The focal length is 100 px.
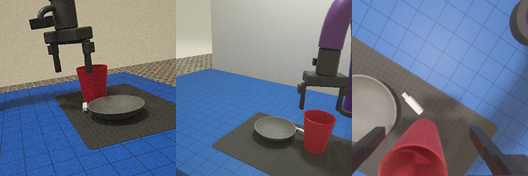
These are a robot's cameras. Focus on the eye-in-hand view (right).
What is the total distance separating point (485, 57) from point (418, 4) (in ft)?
0.53

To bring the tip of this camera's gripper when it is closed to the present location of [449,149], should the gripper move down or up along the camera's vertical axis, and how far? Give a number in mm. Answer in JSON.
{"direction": "down", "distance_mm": 84}

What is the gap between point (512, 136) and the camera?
224 mm

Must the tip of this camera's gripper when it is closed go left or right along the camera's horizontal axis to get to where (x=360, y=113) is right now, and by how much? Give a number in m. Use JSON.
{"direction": "left", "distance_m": 0.149}

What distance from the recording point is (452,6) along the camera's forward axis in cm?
18.9

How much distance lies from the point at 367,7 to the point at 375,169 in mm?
337

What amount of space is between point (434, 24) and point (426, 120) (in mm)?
186

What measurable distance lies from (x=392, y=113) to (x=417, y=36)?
15.7 cm

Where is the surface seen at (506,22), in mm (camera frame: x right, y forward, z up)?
(125, 195, 124)

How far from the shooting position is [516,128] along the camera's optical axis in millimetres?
222

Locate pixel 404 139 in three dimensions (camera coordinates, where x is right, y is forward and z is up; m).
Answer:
(-0.045, 0.127, -0.065)

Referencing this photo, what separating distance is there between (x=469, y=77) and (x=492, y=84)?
0.160 ft

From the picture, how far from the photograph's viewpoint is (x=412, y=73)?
20.1 cm

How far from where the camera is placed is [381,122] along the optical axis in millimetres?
205

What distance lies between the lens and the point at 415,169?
16.3 centimetres

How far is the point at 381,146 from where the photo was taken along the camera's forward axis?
0.22 m

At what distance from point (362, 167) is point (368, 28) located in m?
0.30

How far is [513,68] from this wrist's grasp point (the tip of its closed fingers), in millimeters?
204

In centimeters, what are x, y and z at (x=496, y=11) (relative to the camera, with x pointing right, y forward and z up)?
(10.6, 19.2, 14.4)

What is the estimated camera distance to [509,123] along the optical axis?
220 mm

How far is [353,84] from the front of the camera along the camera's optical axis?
187 mm
